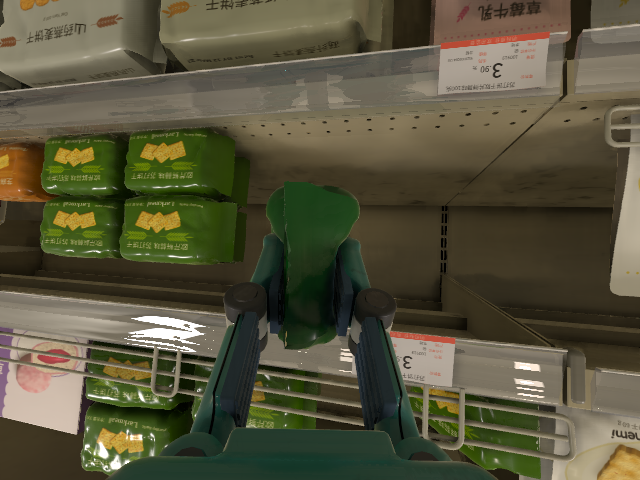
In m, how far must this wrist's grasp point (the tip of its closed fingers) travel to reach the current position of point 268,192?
0.426

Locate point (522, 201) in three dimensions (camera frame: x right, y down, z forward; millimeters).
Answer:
(361, -69, 500)

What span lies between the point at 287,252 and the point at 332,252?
0.078 feet

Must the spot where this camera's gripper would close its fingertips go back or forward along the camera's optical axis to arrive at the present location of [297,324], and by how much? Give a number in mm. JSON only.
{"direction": "back", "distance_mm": 31}

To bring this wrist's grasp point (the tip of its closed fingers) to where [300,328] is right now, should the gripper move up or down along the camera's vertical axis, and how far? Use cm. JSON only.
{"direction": "down", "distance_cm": 1.8}

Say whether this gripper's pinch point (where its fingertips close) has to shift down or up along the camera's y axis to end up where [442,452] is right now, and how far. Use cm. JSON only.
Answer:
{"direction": "down", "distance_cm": 3.1}

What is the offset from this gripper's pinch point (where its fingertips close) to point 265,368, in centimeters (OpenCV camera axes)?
(-4.3, 9.6, 10.6)

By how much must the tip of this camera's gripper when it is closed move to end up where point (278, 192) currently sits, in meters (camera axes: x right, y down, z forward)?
(-0.014, -0.036, -0.014)

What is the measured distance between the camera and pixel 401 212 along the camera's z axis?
1.920 ft

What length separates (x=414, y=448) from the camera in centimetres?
6.1

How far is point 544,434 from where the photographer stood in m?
0.187

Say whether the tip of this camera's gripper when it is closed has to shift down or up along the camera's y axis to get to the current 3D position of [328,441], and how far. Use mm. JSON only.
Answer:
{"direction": "down", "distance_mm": 24}

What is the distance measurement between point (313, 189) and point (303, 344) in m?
0.061

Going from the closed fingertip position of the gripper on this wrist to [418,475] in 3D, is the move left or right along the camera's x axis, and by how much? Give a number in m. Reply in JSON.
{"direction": "right", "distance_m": 0.021}

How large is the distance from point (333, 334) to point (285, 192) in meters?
0.064

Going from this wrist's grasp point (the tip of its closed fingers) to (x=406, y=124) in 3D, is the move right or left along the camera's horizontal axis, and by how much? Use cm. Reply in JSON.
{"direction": "right", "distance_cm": 8.2}

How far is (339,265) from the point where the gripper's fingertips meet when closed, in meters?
0.020

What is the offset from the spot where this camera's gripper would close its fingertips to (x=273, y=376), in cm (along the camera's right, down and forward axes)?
(-3.5, 10.1, 10.2)

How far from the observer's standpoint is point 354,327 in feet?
0.345

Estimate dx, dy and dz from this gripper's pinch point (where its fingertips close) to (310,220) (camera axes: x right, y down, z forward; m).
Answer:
(0.001, -0.023, -0.027)
